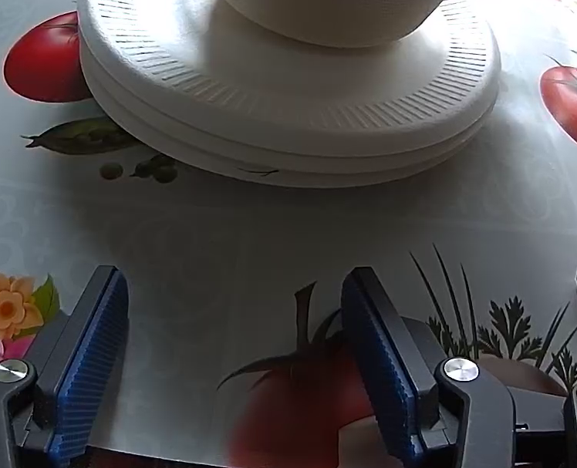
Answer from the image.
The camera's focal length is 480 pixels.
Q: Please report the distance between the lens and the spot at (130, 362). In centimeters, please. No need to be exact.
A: 12 cm.
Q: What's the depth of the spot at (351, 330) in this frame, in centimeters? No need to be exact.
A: Close to 12 cm.
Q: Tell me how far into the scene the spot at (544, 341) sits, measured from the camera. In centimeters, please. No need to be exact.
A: Its depth is about 13 cm.
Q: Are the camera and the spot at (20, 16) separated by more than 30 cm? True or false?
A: false
